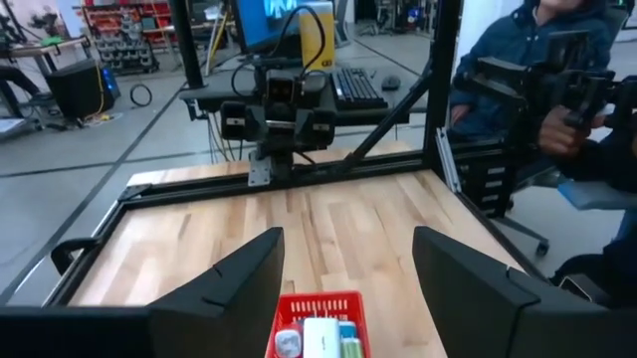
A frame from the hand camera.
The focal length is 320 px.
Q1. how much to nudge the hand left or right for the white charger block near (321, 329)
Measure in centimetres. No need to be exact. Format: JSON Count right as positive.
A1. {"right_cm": -1}

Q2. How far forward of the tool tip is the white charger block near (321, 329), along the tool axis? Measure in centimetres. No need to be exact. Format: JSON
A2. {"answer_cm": 17}

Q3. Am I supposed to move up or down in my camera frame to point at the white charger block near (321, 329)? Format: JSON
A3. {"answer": "down"}

